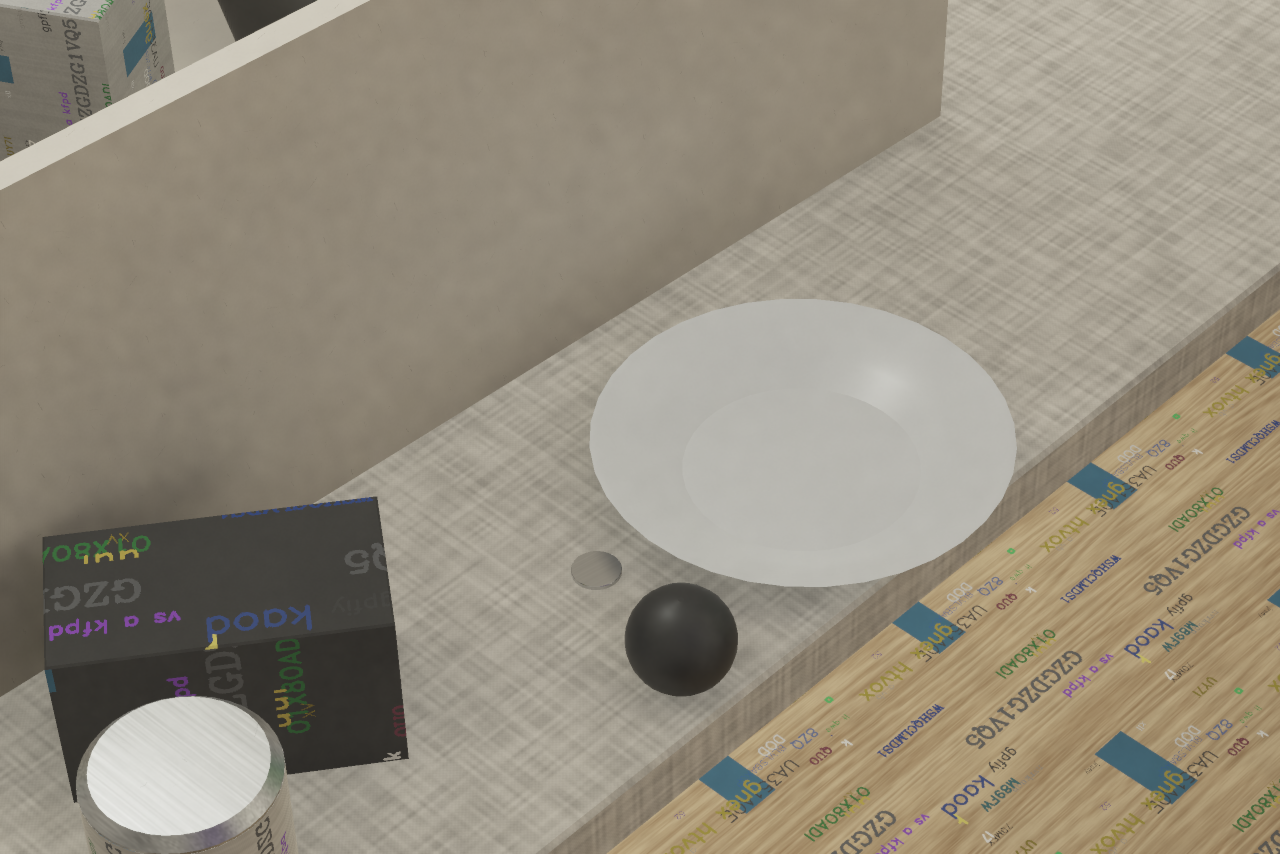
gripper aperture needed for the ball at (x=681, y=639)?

around 4.2 centimetres

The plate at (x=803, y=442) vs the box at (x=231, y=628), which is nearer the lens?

the box

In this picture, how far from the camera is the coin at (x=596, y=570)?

around 115.4 centimetres

